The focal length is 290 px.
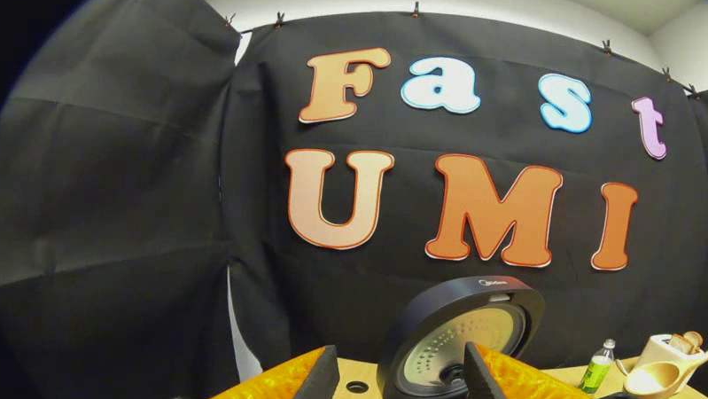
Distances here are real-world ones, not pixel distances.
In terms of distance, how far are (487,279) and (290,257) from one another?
0.697 meters

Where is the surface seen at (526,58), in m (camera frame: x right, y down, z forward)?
(0.500, -0.523, 0.657)

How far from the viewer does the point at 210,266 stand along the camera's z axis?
31.91 inches

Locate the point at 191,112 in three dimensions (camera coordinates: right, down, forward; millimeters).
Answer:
(-522, -323, 760)

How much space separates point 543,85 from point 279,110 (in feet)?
2.693

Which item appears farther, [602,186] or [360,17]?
[360,17]

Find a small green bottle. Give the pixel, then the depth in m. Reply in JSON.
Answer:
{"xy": [599, 368], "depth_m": 0.355}

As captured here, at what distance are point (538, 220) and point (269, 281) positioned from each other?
0.884 meters

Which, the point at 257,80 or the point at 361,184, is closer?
the point at 361,184

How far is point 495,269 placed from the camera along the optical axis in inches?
25.11

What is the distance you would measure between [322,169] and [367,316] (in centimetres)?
50.0

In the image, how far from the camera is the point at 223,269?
2.876 feet

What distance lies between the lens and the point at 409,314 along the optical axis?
0.250 meters

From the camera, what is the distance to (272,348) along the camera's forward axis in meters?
0.923

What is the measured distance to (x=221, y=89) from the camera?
894 millimetres

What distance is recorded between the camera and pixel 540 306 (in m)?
0.272

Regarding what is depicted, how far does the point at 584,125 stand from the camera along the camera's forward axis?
1.919 feet

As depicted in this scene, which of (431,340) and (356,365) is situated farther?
(356,365)

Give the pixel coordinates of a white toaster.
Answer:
(666, 348)
